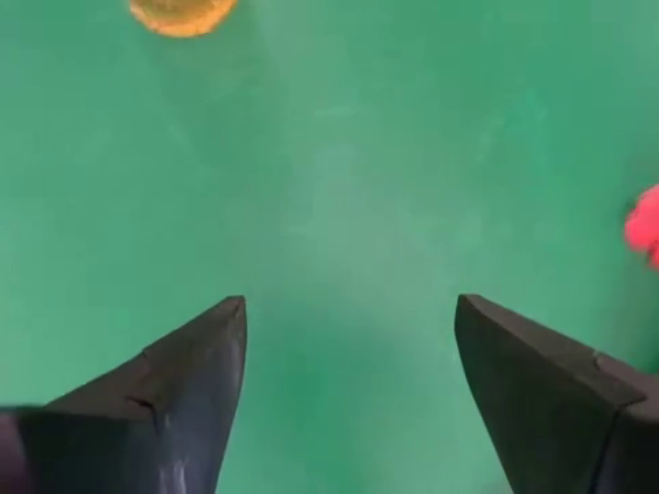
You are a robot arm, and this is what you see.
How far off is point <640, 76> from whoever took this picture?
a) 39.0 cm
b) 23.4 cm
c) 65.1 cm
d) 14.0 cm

b

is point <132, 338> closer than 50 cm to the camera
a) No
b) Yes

b

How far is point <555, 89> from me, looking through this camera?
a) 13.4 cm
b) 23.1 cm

b

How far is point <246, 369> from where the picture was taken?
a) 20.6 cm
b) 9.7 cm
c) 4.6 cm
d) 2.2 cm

a

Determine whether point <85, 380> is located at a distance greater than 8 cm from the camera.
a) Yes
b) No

a

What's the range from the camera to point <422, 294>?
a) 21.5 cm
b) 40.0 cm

a

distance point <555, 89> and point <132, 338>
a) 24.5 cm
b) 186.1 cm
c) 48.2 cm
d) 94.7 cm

a

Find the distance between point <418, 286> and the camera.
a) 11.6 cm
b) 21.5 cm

b

